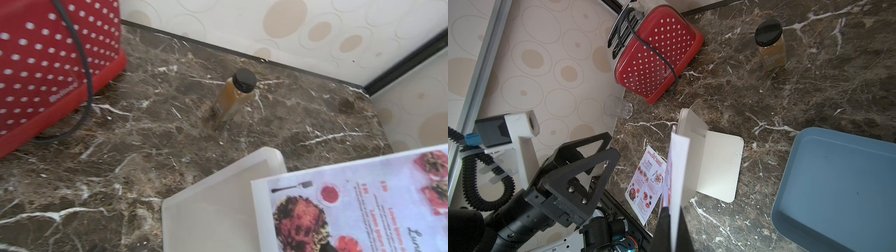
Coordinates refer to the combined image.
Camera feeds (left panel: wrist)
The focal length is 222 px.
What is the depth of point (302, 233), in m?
0.158
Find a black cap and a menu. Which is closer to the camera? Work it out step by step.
Black cap: pixel (245, 80), depth ≈ 38.1 cm
Menu: pixel (410, 225), depth ≈ 13.1 cm
Depths: 13.1 < 38.1
Answer: menu
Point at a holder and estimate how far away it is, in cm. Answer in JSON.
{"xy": [222, 180], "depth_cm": 24.1}
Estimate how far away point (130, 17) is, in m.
0.510
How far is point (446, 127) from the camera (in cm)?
58.6
